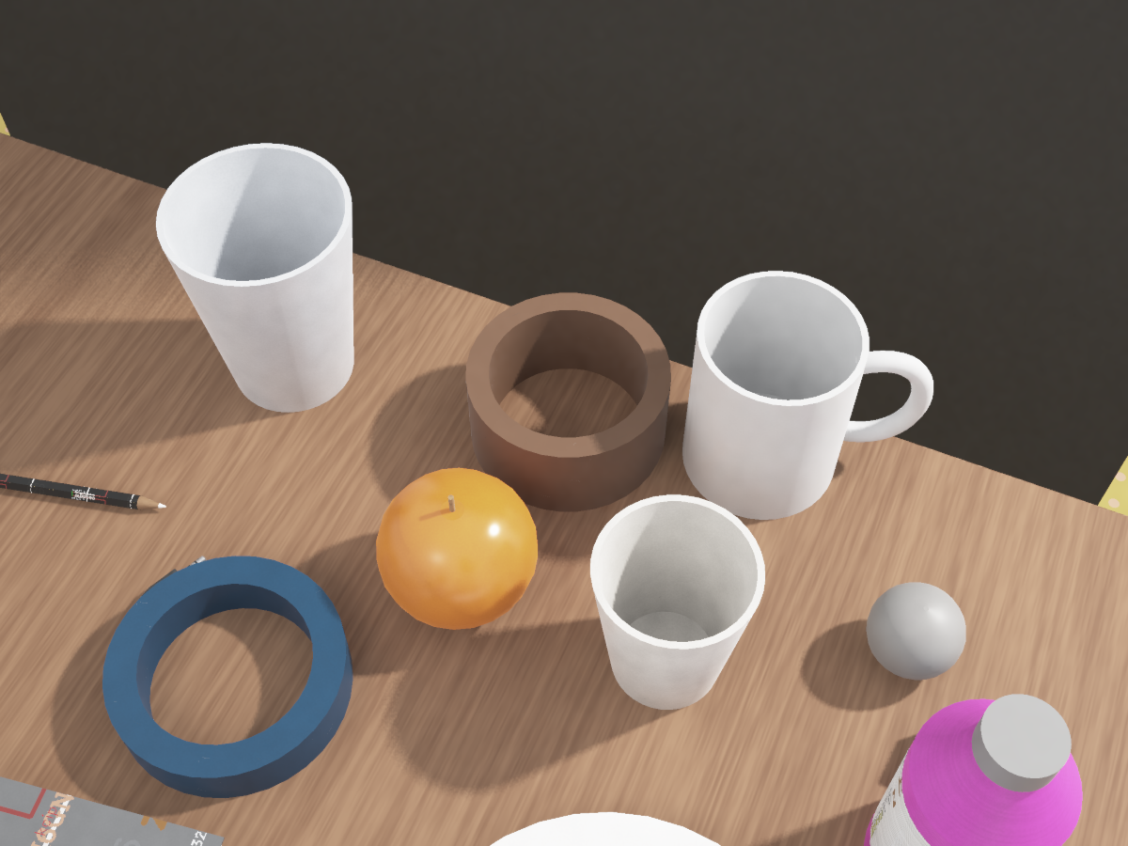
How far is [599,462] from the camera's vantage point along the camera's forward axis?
64.2 centimetres

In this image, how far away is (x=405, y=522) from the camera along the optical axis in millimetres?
600

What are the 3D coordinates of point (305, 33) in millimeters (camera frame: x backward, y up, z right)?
(-1025, 287, -190)

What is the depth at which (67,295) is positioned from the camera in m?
0.752

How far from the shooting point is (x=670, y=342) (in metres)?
1.133

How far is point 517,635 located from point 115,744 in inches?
7.18

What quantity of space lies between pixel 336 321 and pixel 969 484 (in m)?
0.319

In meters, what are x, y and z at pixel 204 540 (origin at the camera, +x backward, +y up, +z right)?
(-0.666, -0.056, -0.172)

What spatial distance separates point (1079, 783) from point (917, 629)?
0.109m

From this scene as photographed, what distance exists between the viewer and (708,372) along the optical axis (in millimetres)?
609

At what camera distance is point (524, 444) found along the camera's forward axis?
25.17 inches

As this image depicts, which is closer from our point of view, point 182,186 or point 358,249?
point 182,186

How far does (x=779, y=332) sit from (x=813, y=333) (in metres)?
0.018

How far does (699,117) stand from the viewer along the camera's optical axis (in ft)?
3.051

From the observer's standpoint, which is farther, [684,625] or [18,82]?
[18,82]

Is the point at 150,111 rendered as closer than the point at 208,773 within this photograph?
No

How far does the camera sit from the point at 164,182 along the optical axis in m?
1.256
